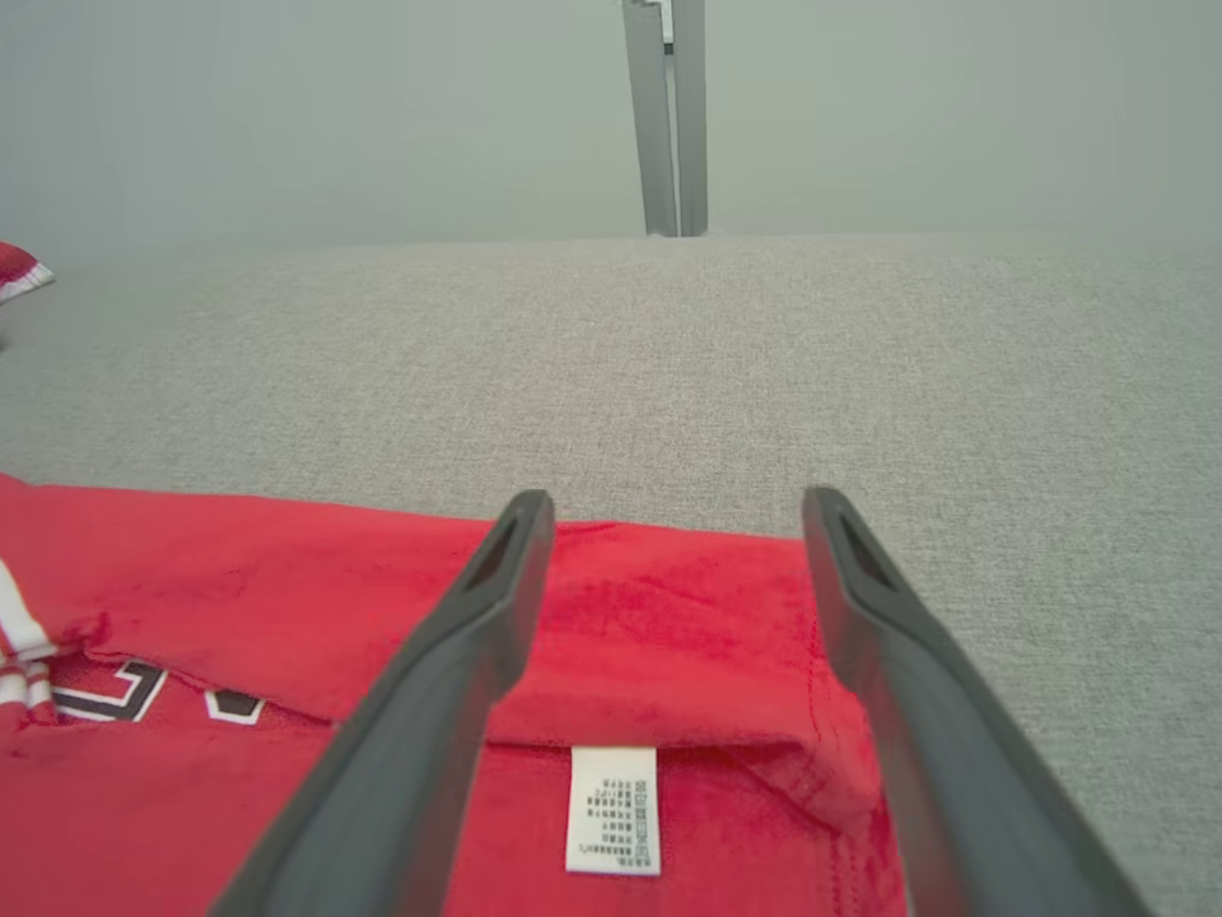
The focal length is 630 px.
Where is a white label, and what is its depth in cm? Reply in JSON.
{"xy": [614, 809], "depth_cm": 17.1}
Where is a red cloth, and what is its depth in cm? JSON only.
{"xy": [654, 610], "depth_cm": 20.4}
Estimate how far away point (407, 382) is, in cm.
32.3
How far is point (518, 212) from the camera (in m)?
0.752
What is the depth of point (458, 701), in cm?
7.1
